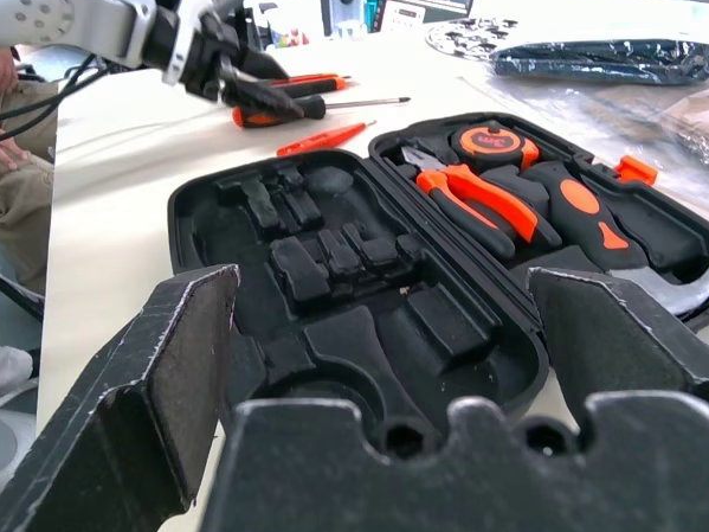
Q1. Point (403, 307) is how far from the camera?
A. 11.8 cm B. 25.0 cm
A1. B

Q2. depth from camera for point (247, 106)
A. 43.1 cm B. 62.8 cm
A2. A

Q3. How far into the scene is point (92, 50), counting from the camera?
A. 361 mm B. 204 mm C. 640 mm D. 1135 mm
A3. A

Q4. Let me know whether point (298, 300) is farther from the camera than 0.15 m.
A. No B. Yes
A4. B

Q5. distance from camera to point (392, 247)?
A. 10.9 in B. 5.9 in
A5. A

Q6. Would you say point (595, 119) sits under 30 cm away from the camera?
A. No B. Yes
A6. A

